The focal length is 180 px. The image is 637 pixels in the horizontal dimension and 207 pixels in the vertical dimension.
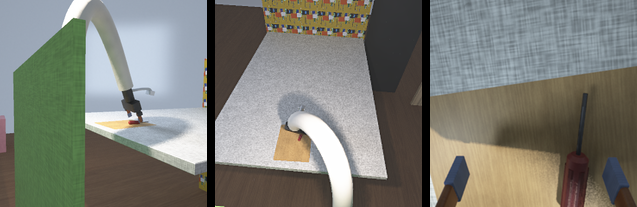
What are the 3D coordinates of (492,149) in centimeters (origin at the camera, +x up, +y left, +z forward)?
(-4.2, 3.7, 16.1)

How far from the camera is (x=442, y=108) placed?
0.524 feet

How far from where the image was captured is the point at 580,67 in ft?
0.455

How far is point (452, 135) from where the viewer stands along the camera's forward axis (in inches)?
6.44

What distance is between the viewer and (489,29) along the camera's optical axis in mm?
141

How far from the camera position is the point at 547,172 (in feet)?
0.522

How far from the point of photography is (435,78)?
155 mm

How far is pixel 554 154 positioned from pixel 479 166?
2.79 inches

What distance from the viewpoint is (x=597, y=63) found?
13.6 cm

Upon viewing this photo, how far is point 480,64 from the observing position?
14.8 centimetres

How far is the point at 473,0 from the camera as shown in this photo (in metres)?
0.138

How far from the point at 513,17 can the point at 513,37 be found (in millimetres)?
15

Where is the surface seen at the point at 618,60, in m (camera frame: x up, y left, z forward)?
(0.032, -0.064, 0.134)

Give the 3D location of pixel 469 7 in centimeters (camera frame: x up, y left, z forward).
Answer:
(7.6, 5.1, 14.0)
